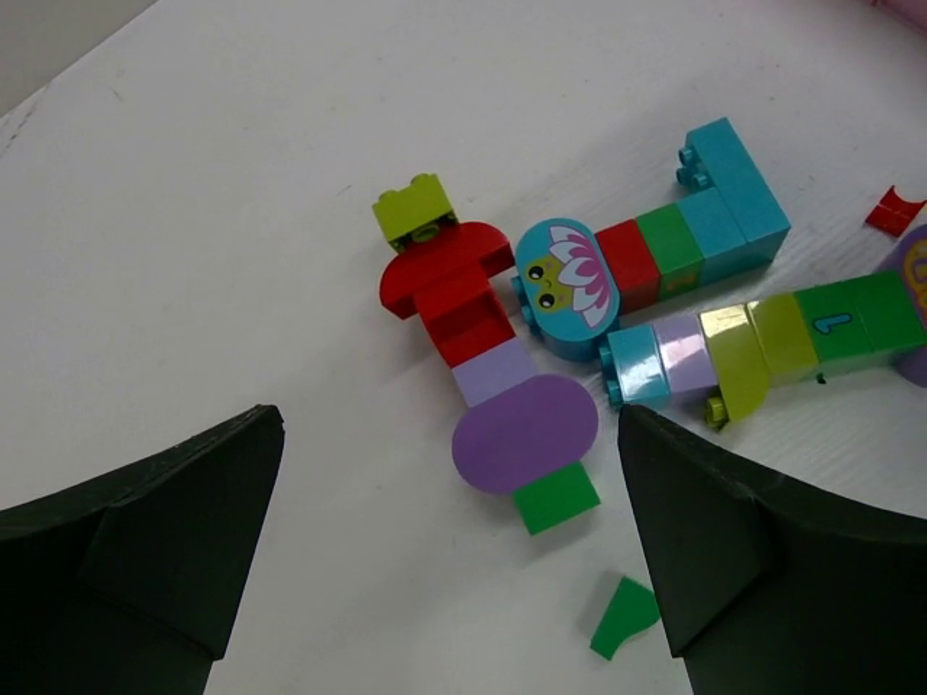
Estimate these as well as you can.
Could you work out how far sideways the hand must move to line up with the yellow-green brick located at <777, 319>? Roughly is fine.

Right by 132 mm

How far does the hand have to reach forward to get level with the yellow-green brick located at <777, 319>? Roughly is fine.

73 mm

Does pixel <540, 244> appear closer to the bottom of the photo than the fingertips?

No

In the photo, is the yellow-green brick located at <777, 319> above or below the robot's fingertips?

Above

